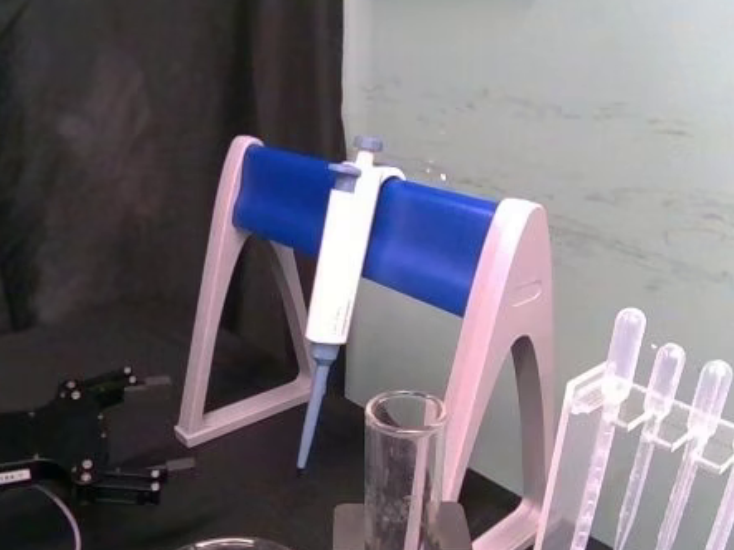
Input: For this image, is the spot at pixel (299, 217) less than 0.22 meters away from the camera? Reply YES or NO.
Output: NO
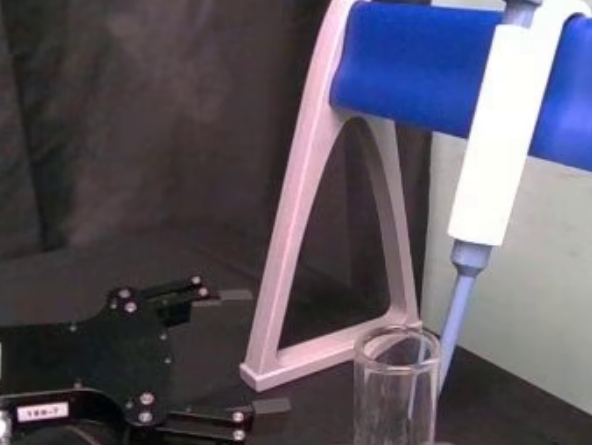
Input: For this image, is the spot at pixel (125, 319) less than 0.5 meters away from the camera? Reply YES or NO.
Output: YES
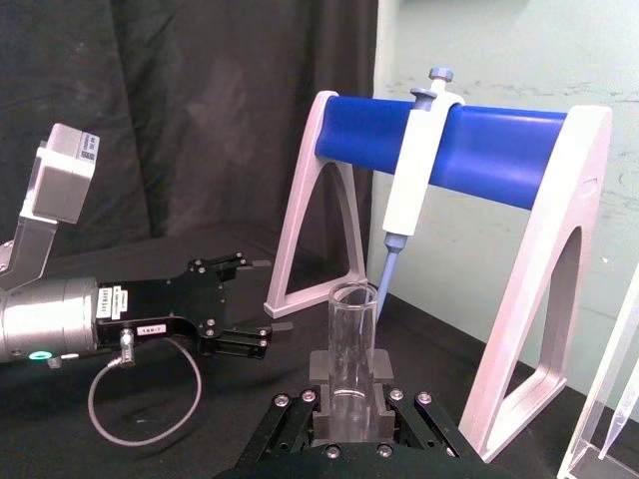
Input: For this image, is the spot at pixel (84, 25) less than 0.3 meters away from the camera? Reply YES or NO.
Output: NO
